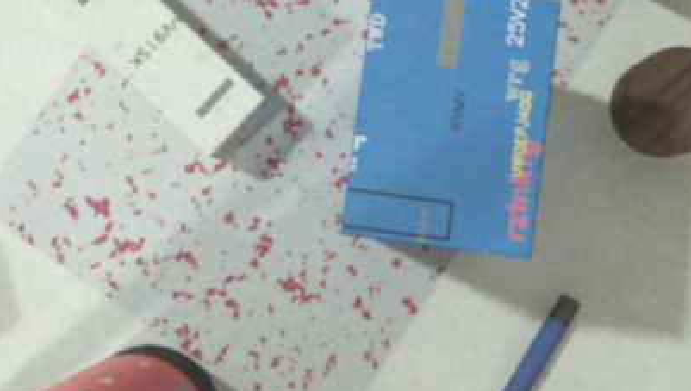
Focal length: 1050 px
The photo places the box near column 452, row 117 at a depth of 38 centimetres.
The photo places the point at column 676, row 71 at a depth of 51 centimetres.
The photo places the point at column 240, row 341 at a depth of 55 centimetres.
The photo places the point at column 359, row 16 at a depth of 55 centimetres.
